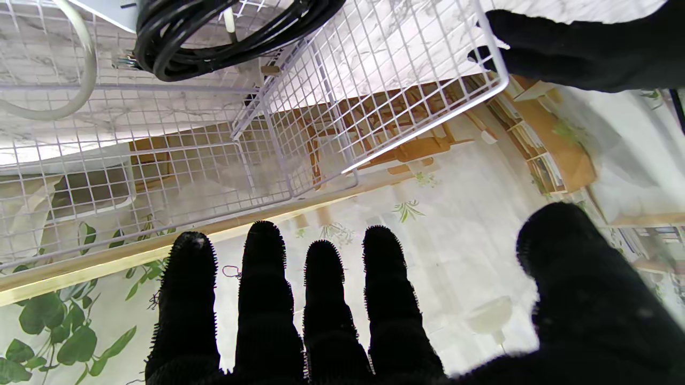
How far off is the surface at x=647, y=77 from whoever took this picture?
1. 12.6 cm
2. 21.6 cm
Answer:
2. 21.6 cm
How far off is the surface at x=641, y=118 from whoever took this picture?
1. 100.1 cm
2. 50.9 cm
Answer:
1. 100.1 cm
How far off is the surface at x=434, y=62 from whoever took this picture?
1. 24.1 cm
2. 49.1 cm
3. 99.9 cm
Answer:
2. 49.1 cm
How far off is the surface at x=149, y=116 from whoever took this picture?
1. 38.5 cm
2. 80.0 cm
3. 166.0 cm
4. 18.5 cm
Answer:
1. 38.5 cm
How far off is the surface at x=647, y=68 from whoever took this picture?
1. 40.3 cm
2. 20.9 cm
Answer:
2. 20.9 cm
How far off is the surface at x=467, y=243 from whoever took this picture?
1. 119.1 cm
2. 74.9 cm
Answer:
2. 74.9 cm
